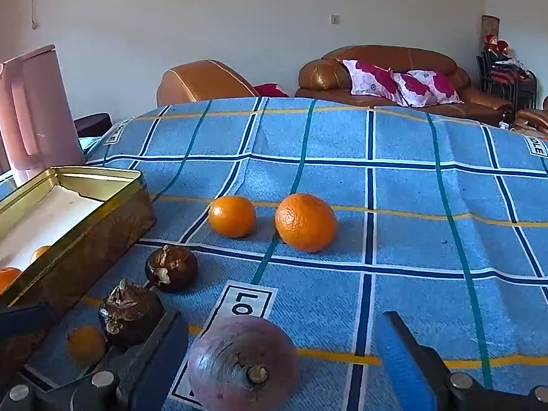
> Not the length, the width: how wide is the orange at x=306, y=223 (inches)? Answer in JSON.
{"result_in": 1.9}
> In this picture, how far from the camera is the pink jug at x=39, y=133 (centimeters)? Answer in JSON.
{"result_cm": 34.6}
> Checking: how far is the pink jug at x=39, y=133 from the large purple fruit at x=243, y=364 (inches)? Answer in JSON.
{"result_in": 18.0}
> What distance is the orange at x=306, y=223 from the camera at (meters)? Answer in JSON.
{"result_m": 0.226}
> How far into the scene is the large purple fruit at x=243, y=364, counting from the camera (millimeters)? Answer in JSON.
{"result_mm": 115}
